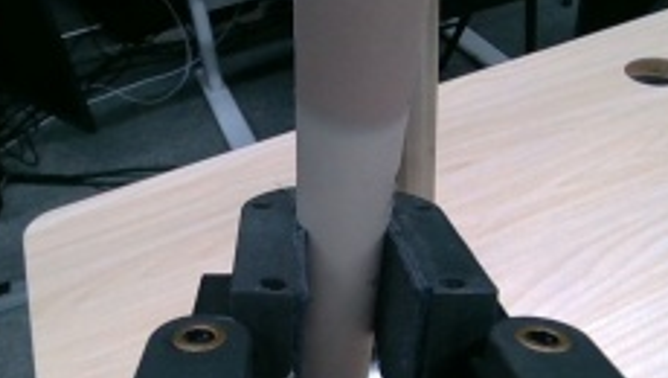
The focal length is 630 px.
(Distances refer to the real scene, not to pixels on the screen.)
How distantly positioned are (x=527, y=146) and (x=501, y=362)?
1.502 ft

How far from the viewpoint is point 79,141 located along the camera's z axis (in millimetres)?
1686

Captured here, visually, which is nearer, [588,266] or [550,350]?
[550,350]

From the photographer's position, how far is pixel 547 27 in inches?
77.29

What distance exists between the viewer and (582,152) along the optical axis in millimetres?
496

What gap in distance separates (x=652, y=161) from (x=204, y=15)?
1.376 metres

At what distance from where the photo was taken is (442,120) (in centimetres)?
54.7

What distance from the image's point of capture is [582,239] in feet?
1.400

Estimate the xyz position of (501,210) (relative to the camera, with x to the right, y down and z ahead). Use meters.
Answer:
(0.117, 0.016, 0.454)

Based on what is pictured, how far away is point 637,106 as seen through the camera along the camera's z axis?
53.9 centimetres

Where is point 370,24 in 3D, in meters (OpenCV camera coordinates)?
(0.004, -0.019, 0.074)

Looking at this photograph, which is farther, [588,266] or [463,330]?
[588,266]

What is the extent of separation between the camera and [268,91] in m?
1.811

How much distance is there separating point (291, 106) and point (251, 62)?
0.282m

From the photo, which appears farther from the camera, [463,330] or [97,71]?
[97,71]

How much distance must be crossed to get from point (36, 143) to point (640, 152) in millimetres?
1593

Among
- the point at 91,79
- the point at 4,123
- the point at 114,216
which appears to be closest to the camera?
the point at 114,216

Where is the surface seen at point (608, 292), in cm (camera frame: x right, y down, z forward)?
(16.7, 6.4, 39.1)

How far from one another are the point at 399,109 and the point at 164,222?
0.419 m

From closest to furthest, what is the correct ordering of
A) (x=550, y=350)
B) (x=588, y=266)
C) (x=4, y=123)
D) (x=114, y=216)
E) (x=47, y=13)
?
(x=550, y=350)
(x=588, y=266)
(x=114, y=216)
(x=47, y=13)
(x=4, y=123)

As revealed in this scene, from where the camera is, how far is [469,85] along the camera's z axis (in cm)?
58.6

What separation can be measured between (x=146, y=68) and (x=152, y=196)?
1.562 m

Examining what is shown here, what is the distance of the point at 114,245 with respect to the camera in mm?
460
